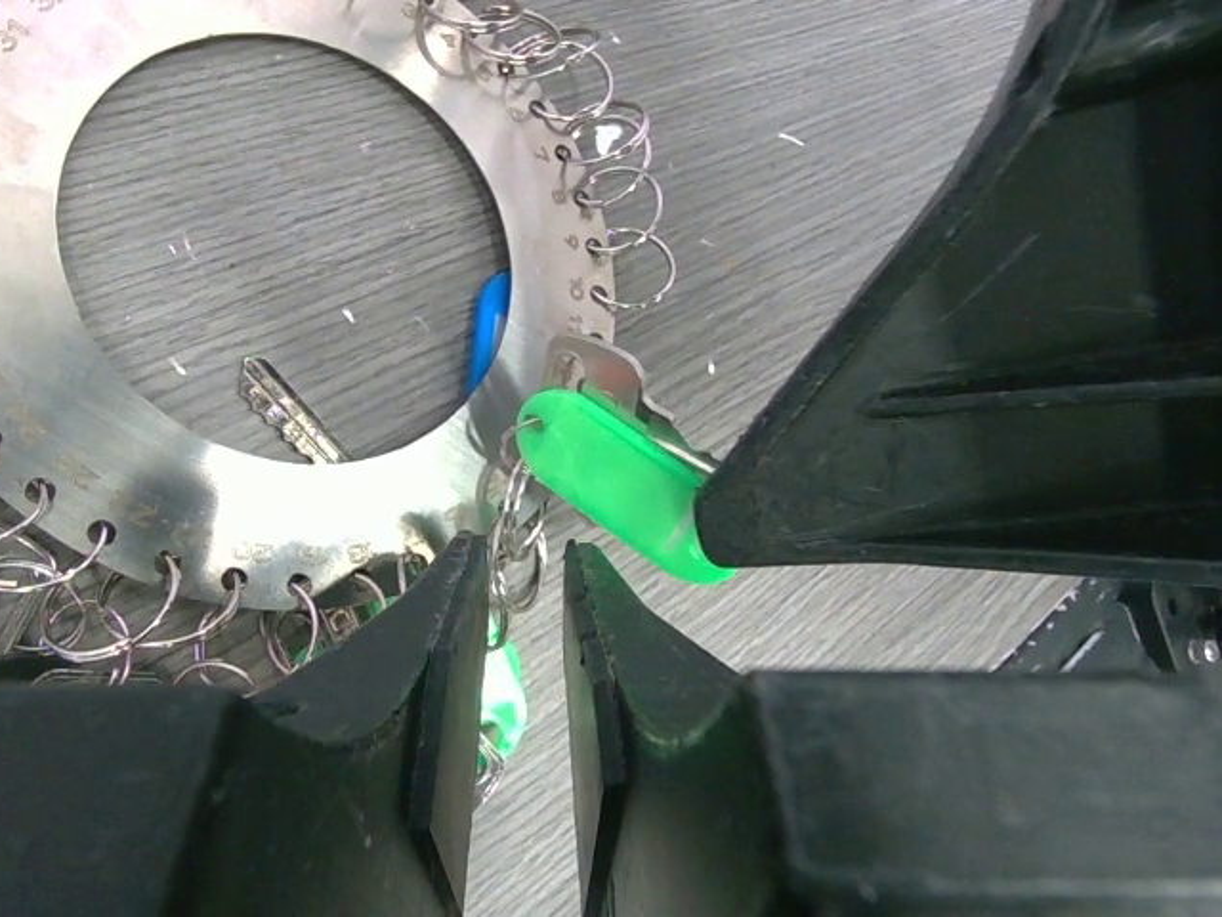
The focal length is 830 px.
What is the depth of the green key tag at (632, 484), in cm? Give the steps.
Real size ≈ 1.8 cm
Opposite edges: (603, 526), (659, 446)
Size in the image = √((659 - 603)² + (526 - 446)²) = 98 px
Depth = focal length · real size / size in the image = 830 · 1.8 / 98 = 15.2 cm
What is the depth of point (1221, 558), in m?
0.10
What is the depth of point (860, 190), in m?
0.25
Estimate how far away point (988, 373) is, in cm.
10.9
